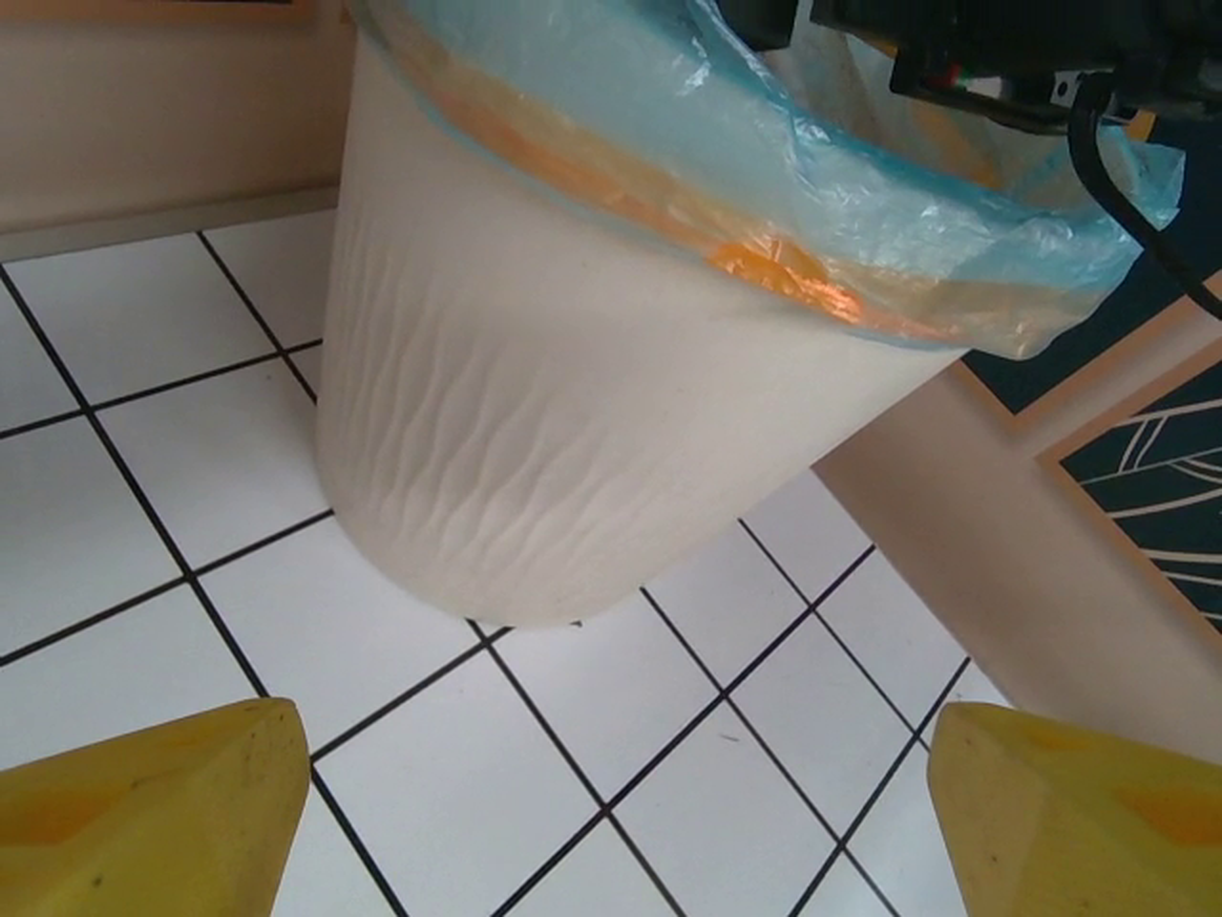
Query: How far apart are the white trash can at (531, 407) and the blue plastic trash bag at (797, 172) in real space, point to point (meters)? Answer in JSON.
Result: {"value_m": 0.111}
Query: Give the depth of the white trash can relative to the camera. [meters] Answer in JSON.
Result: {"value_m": 0.233}
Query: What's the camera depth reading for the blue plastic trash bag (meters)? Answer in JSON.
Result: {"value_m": 0.151}
